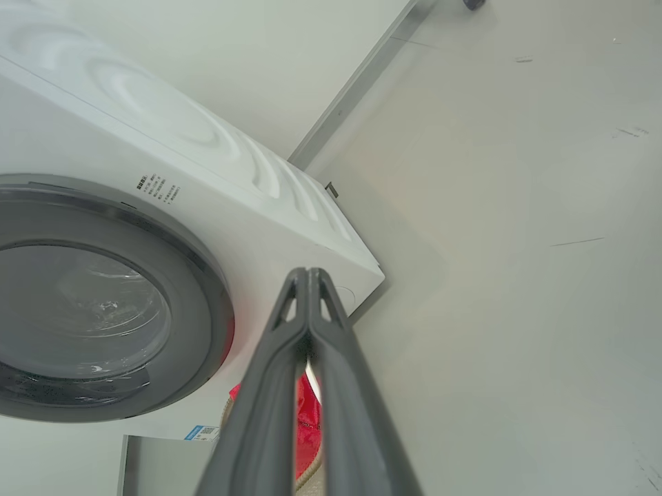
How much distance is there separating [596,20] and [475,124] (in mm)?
228

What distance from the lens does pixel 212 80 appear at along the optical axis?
2.843 ft

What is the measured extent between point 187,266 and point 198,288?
4.1 centimetres

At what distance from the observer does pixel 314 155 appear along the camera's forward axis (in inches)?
45.13

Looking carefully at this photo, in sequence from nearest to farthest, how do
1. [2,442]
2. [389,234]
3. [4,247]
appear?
[4,247] < [389,234] < [2,442]

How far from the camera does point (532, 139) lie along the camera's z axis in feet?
1.909

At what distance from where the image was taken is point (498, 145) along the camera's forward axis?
24.73 inches

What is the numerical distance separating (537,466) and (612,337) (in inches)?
6.51

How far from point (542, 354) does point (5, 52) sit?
712mm

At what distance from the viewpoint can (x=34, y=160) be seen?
348mm

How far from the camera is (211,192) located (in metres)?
0.435

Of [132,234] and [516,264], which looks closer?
[132,234]

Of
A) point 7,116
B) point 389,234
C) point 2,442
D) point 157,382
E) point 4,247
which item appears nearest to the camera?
point 7,116

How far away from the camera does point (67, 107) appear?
1.106ft

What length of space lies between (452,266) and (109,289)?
55.8 centimetres

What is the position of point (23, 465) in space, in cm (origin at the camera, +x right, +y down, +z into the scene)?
(-95.3, 67.7, 87.0)

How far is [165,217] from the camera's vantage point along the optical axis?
41.9cm

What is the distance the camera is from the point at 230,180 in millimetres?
492

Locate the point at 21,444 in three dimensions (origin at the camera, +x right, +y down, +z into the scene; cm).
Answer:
(-99.3, 63.3, 90.8)

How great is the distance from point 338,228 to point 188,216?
13.07 inches

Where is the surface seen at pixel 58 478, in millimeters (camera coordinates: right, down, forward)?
(-870, 738, 910)

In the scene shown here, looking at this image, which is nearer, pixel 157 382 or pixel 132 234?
pixel 132 234

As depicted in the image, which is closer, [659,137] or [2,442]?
[659,137]
